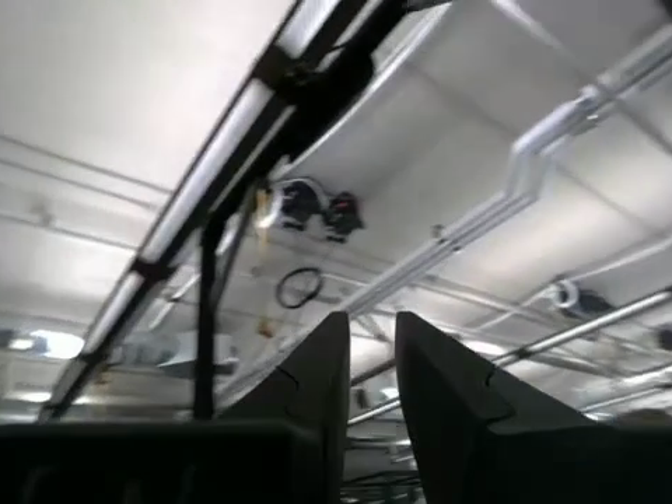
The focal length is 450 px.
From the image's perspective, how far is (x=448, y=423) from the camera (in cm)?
7.1

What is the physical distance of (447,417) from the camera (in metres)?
0.072

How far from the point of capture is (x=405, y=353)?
9.1 centimetres

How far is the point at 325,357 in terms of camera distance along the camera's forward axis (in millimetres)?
78

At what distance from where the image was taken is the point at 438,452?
0.248 ft

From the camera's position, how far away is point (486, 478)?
5.9 cm

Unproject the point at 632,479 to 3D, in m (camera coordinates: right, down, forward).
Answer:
(0.023, 0.018, 0.035)

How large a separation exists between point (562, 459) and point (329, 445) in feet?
0.090

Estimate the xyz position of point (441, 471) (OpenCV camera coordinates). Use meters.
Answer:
(0.017, 0.036, 0.074)

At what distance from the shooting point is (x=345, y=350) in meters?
0.082

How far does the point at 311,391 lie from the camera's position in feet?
0.221

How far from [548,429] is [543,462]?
12mm

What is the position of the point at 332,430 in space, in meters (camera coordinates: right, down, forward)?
(-0.001, 0.024, 0.061)

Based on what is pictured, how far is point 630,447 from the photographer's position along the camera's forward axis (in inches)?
1.38
